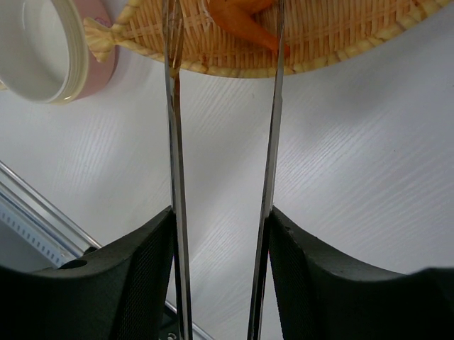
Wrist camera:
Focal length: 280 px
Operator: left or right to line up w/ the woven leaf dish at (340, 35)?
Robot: Right
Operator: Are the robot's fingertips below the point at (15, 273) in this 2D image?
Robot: No
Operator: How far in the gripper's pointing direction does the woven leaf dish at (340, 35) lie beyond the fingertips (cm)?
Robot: About 10.6 cm
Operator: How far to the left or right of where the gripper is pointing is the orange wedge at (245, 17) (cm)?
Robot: Right: 1.7 cm
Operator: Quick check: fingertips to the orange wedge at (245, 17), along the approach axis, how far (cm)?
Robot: About 12.6 cm
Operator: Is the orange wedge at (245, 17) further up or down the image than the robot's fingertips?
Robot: Up
